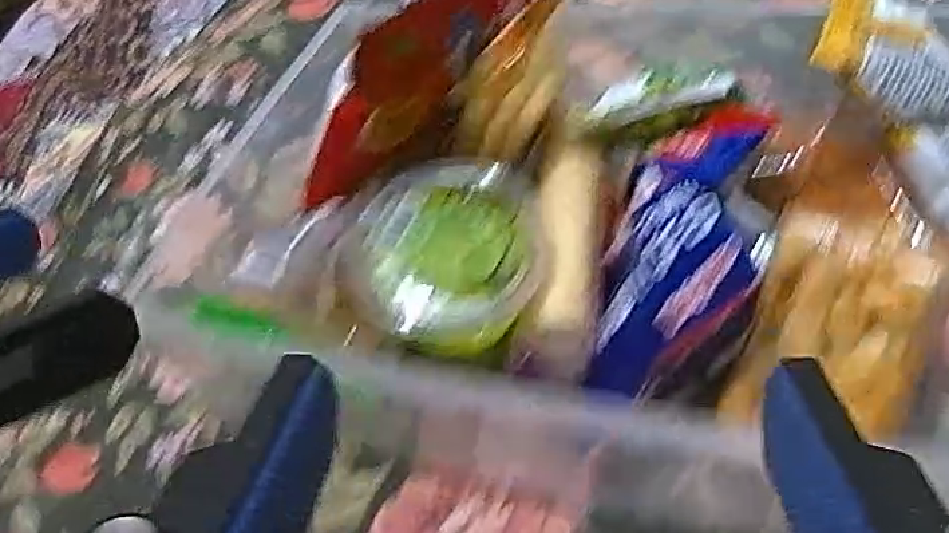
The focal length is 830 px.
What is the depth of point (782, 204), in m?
0.214
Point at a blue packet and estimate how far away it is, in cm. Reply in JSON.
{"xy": [676, 249], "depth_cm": 20.5}
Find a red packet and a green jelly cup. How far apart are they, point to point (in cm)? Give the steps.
Red packet: at (422, 75), depth ~ 25.6 cm
Green jelly cup: at (449, 249), depth ~ 23.2 cm
Offset in the image plane ~ 5.3 cm
Depth offset = 25.6 - 23.2 = 2.4 cm
Distance = sqrt(offset in the image plane**2 + depth offset**2) = sqrt(5.3**2 + 2.4**2) = 5.8 cm
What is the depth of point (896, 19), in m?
0.217
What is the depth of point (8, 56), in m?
0.902
